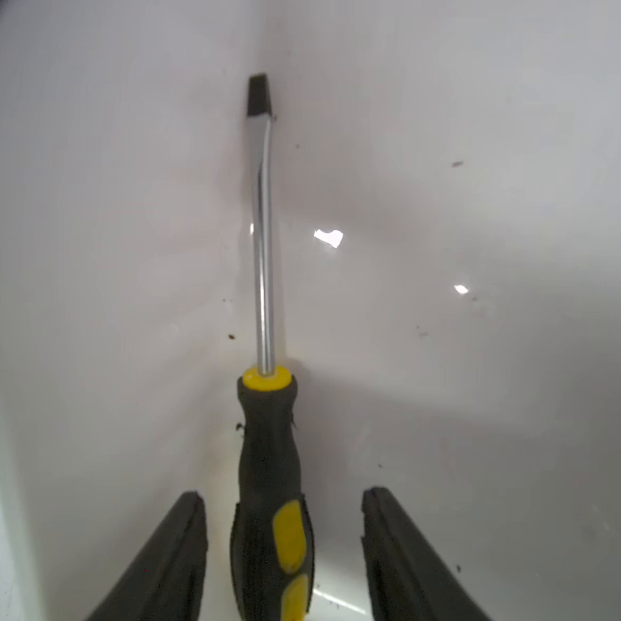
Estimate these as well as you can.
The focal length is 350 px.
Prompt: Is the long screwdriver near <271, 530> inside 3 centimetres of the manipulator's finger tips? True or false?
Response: True.

